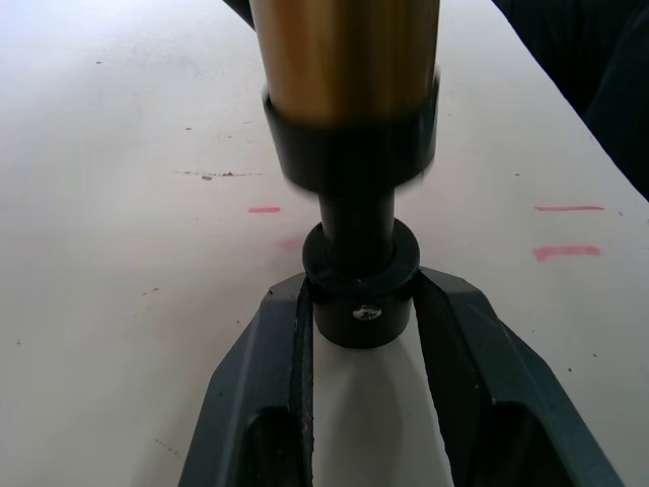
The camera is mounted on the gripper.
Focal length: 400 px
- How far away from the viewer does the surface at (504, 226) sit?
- About 13 centimetres
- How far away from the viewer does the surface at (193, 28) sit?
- About 25 centimetres
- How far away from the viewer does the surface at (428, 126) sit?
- About 7 centimetres
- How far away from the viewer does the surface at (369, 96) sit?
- About 6 centimetres
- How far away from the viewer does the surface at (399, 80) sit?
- About 6 centimetres
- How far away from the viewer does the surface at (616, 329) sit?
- About 11 centimetres
